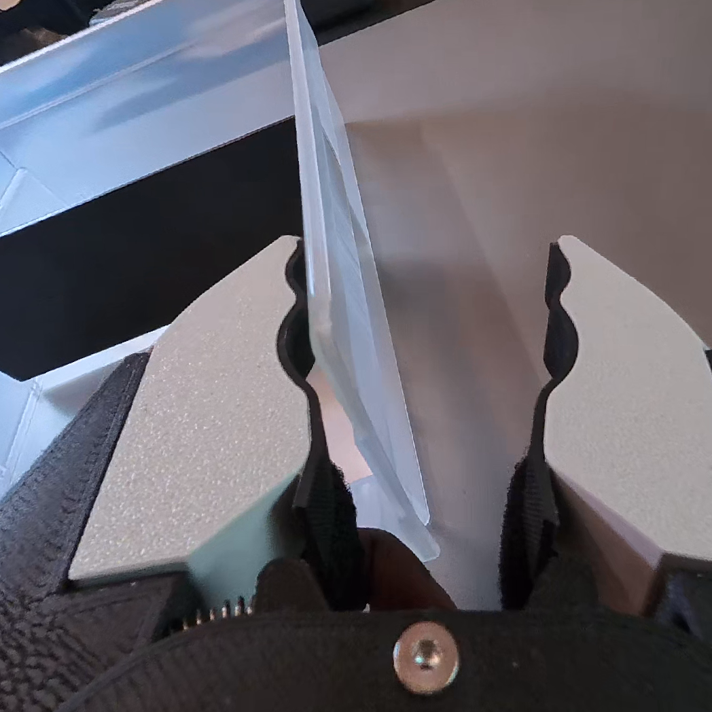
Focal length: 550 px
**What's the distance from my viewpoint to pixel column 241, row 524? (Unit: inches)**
2.8 inches.

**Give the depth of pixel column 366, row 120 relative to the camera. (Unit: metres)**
0.332 metres.

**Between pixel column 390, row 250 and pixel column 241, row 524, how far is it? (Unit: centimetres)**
20.3 centimetres.

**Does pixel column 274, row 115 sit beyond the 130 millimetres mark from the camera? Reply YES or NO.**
YES.

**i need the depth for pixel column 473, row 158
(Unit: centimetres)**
27.0 centimetres.

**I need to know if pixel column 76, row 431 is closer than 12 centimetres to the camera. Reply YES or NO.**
YES.

